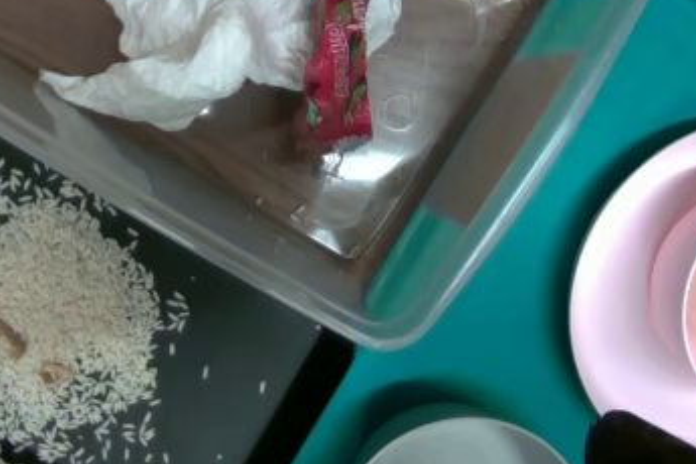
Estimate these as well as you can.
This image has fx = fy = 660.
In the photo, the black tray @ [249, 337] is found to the left of the gripper.
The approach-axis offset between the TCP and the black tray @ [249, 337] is 20.6 centimeters.
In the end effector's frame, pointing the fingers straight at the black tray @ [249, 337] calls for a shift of 1.5 centimeters left and 14.0 centimeters down.
